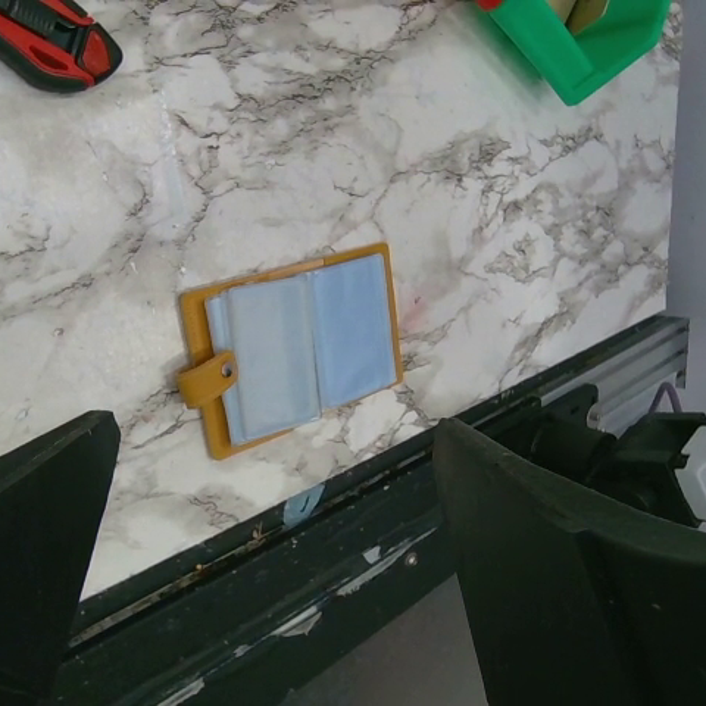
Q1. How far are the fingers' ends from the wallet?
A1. 8.3 inches.

